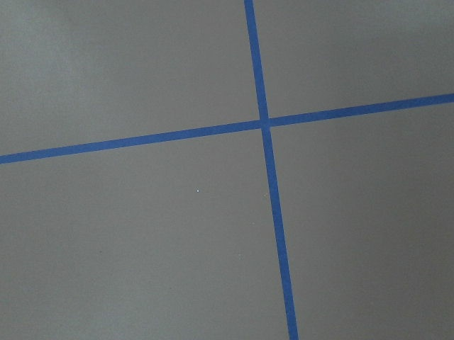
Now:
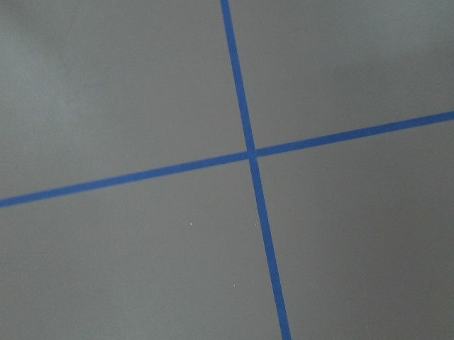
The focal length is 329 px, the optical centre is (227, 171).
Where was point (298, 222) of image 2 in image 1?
[308, 196]
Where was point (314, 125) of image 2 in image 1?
[331, 96]
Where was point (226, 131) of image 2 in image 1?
[239, 98]
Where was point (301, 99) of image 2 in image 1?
[320, 68]
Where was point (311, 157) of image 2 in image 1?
[326, 130]
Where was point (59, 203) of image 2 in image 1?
[62, 165]
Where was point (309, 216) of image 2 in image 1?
[320, 190]
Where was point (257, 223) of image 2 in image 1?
[266, 194]
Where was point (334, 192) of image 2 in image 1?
[347, 166]
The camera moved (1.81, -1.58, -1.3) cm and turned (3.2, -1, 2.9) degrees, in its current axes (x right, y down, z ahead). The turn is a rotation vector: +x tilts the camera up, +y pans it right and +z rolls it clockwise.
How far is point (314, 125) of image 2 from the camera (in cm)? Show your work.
Same point in image 1: (331, 96)
Lens distortion: small
Without the rotation = (331, 96) rotated by (-3.2, 1, -2.9) degrees = (333, 109)
Disparity in x = 333 − 314 = 19 px
Pixels from centre = 333 − 227 = 106 px
Depth = (focal length × move right − pixels from centre × move ahead) / disparity = (329 × 1.81 − 106 × (-1.3)) / 19 = (595.49 − (-137.8)) / 19 = 733.29 / 19 = 38.6 cm
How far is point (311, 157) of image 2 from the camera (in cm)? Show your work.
Same point in image 1: (326, 130)
Lens distortion: small
Without the rotation = (326, 130) rotated by (-3.2, 1, -2.9) degrees = (330, 143)
Disparity in x = 330 − 311 = 19 px
Pixels from centre = 330 − 227 = 103 px
Depth = (focal length × move right − pixels from centre × move ahead) / disparity = (329 × 1.81 − 103 × (-1.3)) / 19 = (595.49 − (-133.9)) / 19 = 729.39 / 19 = 38.4 cm
